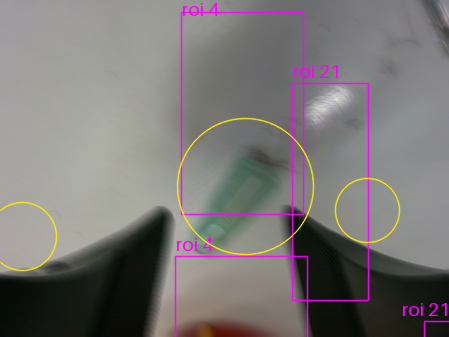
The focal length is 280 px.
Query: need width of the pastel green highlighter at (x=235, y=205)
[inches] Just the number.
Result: 1.0
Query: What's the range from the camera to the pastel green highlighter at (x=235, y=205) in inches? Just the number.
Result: 6.8
